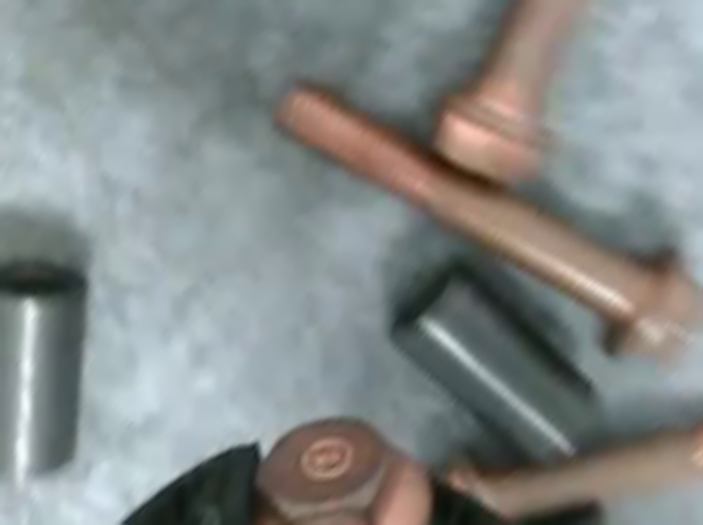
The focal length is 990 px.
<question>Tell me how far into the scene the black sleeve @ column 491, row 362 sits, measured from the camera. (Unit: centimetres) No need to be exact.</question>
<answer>16 cm</answer>
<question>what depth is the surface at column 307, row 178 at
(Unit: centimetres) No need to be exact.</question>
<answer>16 cm</answer>
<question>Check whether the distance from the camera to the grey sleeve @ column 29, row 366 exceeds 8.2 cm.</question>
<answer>yes</answer>
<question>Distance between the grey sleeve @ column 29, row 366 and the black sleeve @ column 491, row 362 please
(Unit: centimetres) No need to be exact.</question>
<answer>7 cm</answer>
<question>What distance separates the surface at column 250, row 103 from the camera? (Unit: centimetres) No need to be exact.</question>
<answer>16 cm</answer>
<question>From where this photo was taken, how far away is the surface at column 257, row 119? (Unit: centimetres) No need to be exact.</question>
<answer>16 cm</answer>
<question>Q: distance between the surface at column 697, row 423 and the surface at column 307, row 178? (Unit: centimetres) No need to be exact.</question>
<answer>8 cm</answer>
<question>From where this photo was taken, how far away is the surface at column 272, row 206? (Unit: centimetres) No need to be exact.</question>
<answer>17 cm</answer>
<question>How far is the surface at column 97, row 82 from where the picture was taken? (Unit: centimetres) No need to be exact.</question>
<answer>16 cm</answer>
